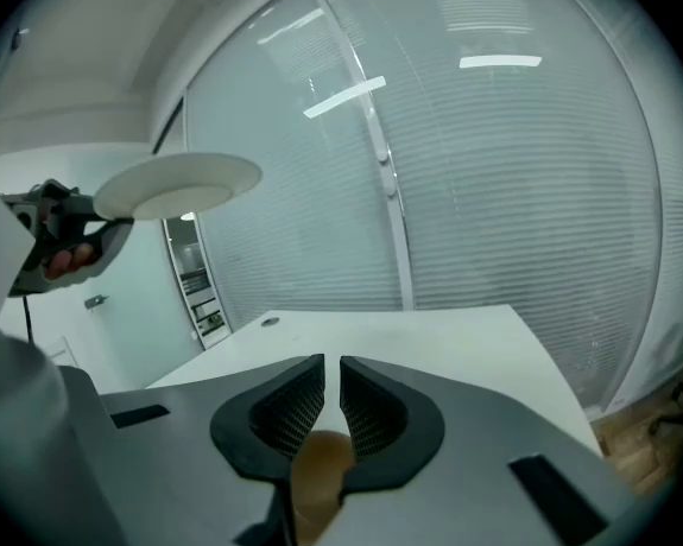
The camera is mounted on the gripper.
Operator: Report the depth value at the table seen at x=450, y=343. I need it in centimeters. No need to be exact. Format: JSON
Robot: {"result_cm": 32}
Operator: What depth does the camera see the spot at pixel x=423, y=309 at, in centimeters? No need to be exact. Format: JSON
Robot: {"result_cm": 53}
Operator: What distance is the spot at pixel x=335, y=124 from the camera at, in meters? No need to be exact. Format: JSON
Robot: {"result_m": 0.48}
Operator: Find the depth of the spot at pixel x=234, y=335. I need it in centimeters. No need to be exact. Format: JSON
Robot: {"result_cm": 53}
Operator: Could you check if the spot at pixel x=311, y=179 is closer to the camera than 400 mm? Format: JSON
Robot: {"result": false}
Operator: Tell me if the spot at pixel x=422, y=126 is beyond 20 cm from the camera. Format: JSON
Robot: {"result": true}
